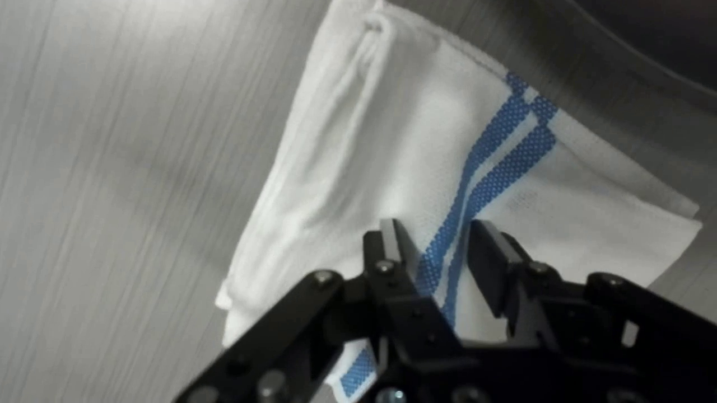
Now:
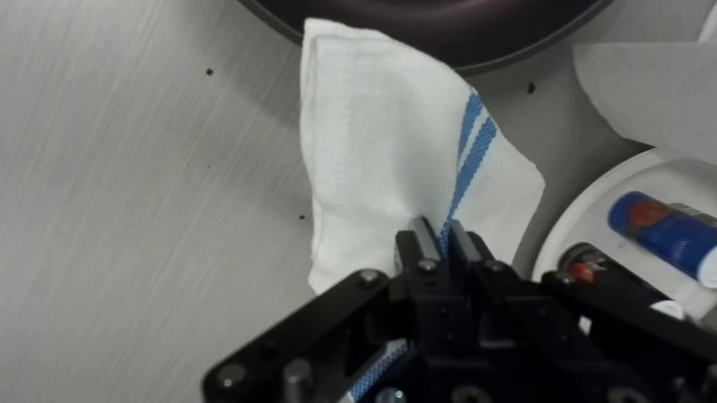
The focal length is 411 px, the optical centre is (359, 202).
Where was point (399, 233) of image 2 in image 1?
moved
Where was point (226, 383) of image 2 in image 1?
on the gripper
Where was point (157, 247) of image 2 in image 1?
out of view
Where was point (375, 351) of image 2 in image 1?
on the gripper
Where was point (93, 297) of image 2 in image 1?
out of view
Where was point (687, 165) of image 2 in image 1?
out of view
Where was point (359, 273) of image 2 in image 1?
on the gripper
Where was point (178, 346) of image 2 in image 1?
out of view
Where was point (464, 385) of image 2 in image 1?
on the gripper
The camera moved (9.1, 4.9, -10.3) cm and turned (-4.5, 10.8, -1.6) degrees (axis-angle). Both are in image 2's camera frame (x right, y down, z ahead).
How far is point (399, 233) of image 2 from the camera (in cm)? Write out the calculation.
Same point in image 1: it moved, so can't triangulate
Depth ≈ 16.3 cm
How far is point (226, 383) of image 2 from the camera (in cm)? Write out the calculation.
Same point in image 1: it moves with the camera, so can't triangulate
Depth ≈ 8.3 cm
